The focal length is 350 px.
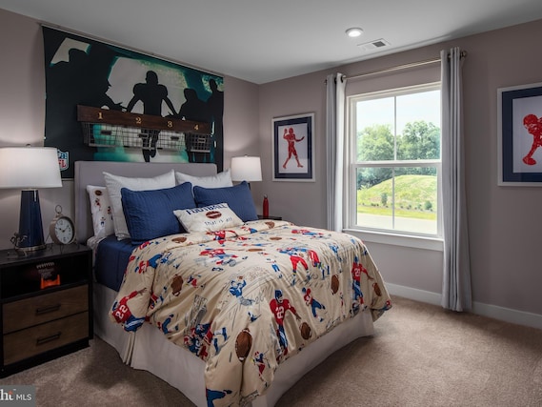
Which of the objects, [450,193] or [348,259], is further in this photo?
[450,193]

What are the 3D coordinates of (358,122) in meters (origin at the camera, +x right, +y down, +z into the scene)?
(0.97, -0.89, 3.89)

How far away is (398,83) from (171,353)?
10.2ft

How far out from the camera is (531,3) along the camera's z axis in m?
2.47

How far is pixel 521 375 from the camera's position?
214 centimetres

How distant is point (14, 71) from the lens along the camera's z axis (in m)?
2.62

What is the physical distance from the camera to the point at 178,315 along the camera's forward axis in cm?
189

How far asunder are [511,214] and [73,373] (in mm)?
3426

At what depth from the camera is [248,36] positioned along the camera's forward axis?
121 inches

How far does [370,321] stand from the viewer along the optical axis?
8.72 ft

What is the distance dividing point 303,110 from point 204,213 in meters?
2.09

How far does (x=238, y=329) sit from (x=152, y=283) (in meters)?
0.78

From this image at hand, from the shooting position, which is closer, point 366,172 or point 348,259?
point 348,259

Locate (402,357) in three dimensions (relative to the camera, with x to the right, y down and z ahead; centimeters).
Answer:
(88, 103, 235)

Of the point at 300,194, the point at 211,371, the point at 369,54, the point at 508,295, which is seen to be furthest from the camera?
the point at 300,194

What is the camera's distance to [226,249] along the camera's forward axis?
87.0 inches

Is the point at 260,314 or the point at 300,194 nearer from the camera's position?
the point at 260,314

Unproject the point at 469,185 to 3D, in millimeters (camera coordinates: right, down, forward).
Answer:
(1737, -159, 3073)

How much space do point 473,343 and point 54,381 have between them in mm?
2792

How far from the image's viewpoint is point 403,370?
2.20m

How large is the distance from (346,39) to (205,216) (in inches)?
78.7

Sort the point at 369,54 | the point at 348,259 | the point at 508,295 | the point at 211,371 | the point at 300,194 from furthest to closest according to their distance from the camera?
the point at 300,194, the point at 369,54, the point at 508,295, the point at 348,259, the point at 211,371

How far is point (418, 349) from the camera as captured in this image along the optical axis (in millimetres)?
2469
